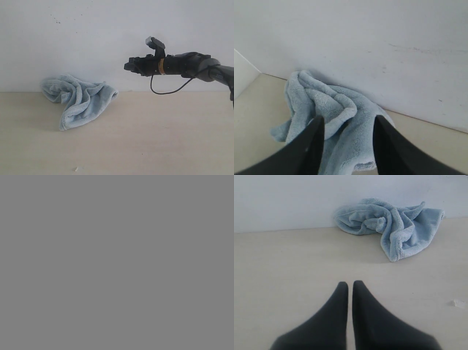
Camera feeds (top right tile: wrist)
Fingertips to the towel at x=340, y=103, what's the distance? 17.5 cm
